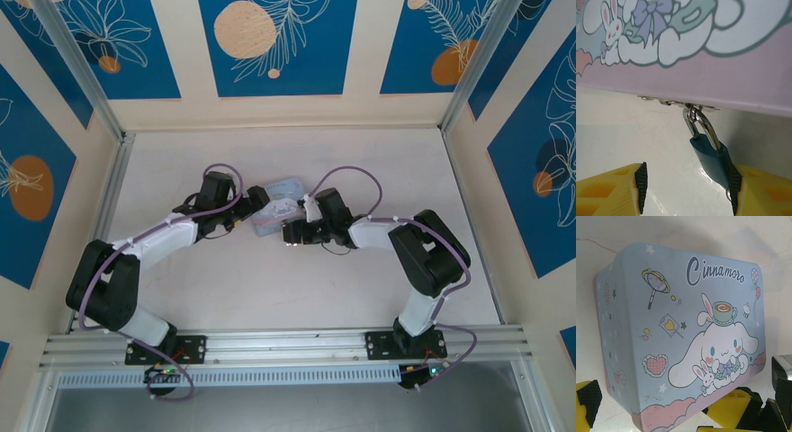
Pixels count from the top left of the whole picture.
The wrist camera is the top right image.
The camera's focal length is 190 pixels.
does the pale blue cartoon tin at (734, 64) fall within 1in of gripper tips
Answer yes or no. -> no
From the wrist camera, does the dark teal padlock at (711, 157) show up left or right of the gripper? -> right
